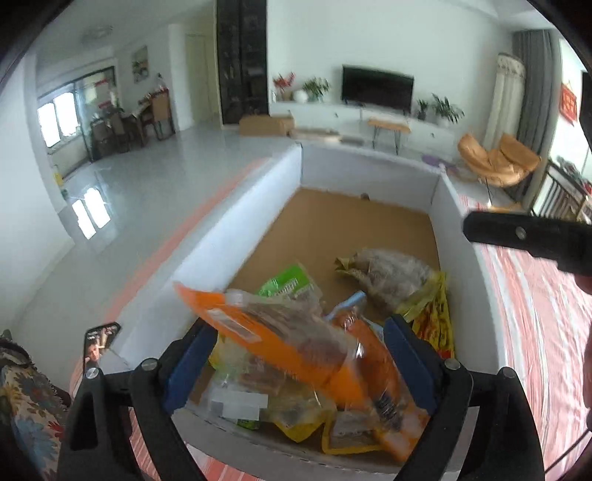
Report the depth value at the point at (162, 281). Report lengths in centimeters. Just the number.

15.3

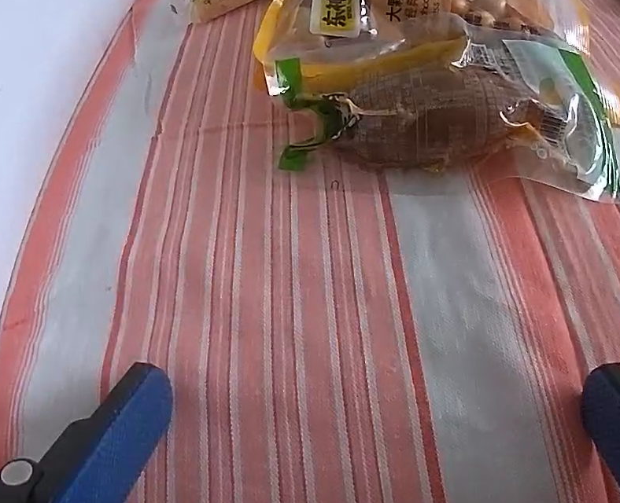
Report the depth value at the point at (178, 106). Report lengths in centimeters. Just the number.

18.7

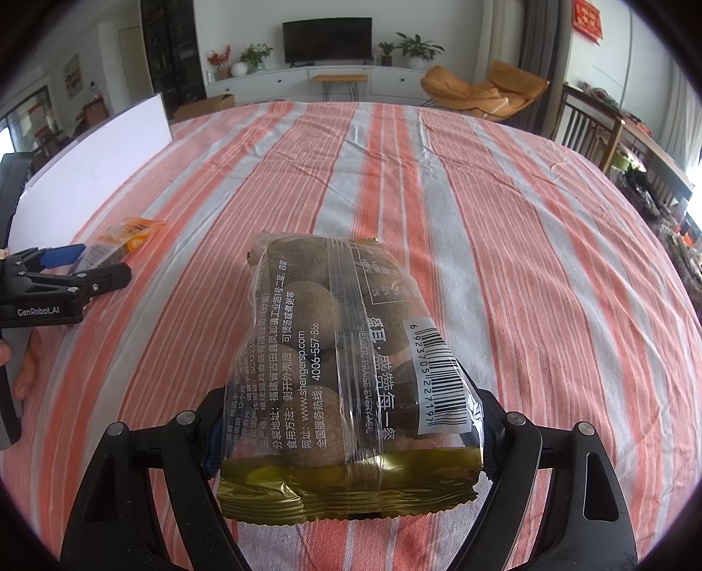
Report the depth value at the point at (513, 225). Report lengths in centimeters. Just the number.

18.9

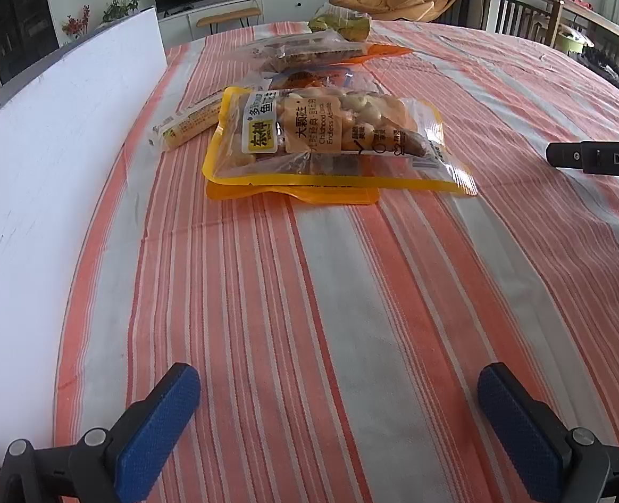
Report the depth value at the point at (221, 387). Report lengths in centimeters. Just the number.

11.0

